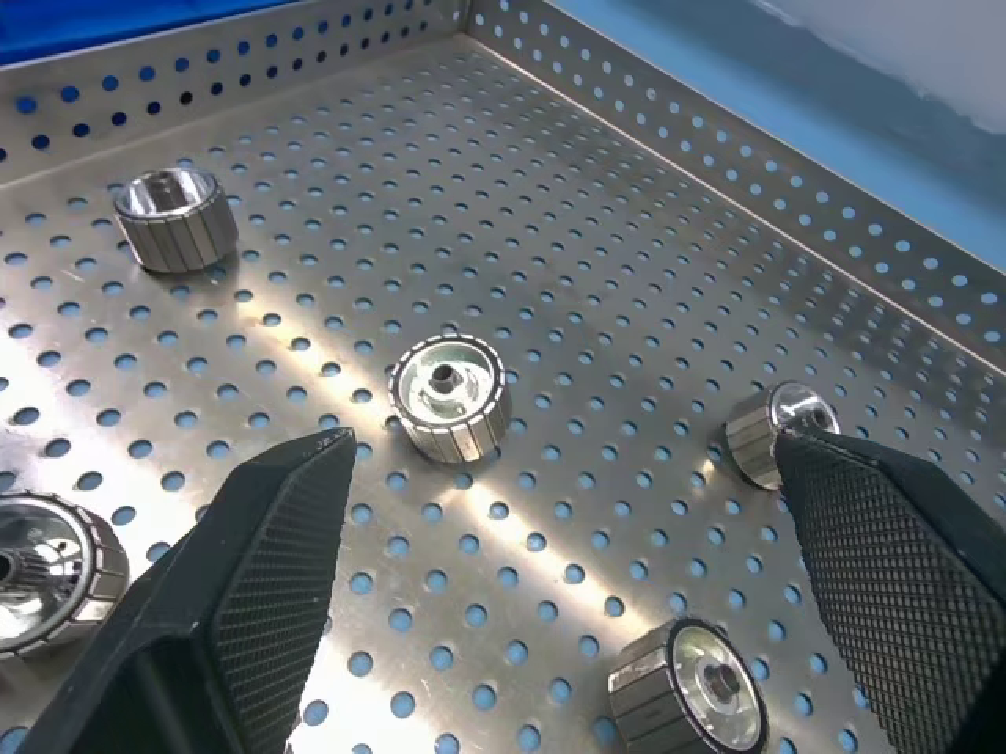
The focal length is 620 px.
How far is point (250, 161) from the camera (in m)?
0.281
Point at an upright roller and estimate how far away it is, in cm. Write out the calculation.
Pixel: (448, 398)
Endpoints: (445, 335), (451, 464)
Apparent span = √((451 - 445)² + (464 - 335)²) = 129 px
True span ≈ 4.4 cm
Distance = focal length × true span / apparent span = 620 × 4.4 / 129 = 21.1 cm
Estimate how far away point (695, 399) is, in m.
0.261
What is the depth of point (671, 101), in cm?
35.3
